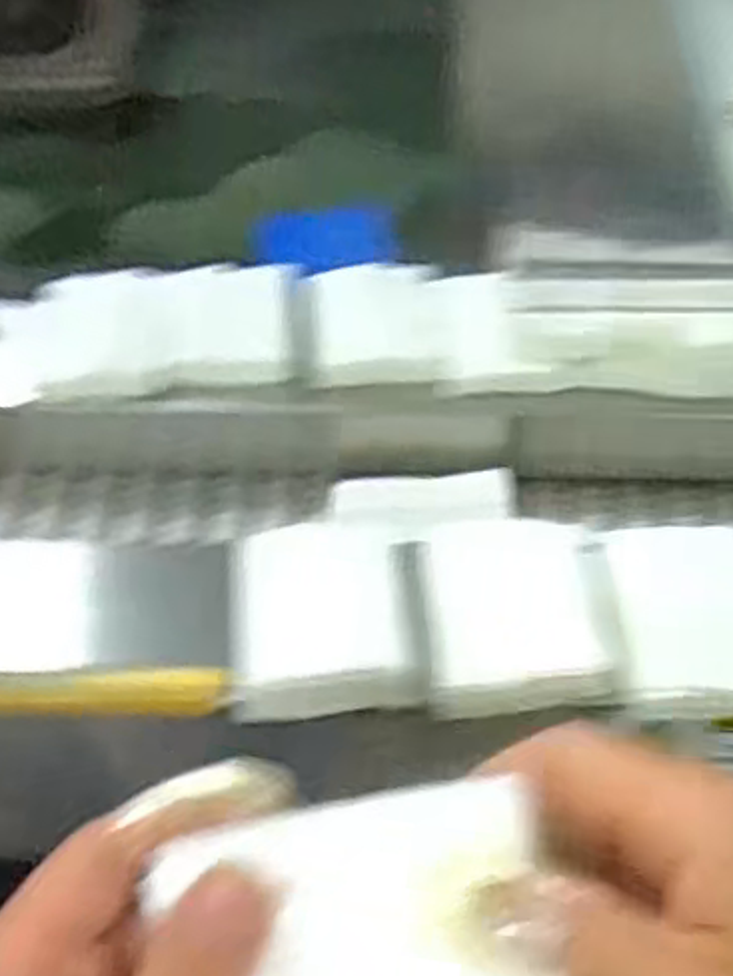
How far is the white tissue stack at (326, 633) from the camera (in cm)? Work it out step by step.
Edges: (325, 521), (325, 716)
True size ≈ 8.9 cm
Size in pixels = 716 - 521 = 195 px
Focal length ≈ 1160 px
Depth = focal length · true size / size in pixels = 1160 · 8.9 / 195 = 52.9 cm
